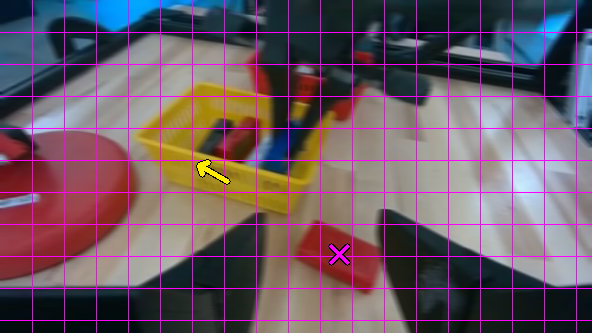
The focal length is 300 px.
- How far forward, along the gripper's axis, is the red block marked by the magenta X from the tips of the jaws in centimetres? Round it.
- Around 10 centimeters
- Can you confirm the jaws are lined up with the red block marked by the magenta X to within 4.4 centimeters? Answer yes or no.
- No
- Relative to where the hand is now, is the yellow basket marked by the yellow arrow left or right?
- Left
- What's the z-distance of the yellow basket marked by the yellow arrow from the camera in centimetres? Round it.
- Around 25 centimeters
